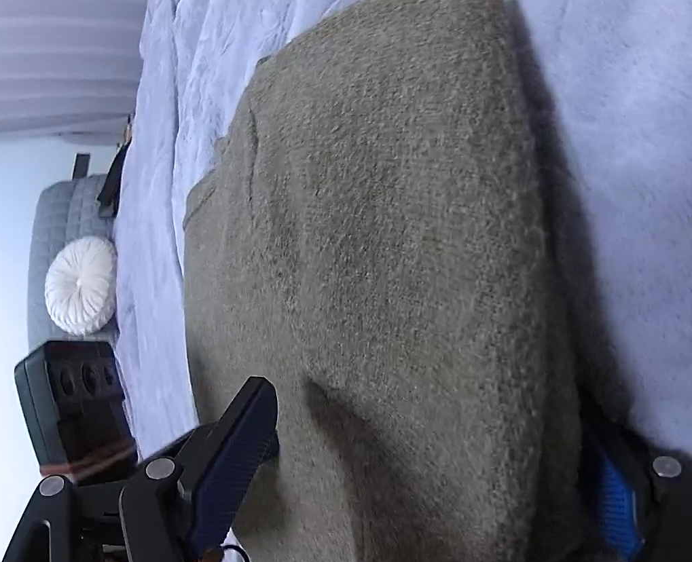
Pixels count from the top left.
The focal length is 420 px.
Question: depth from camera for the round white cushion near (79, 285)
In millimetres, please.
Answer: 1341 mm

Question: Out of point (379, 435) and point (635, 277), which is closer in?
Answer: point (635, 277)

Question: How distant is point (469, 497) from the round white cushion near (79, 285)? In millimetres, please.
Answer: 1635 mm

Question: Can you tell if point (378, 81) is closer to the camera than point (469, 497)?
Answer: no

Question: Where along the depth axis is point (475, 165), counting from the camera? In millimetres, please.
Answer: 74 mm

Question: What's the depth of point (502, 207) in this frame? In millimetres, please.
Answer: 71 mm

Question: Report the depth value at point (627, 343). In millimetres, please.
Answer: 65 mm

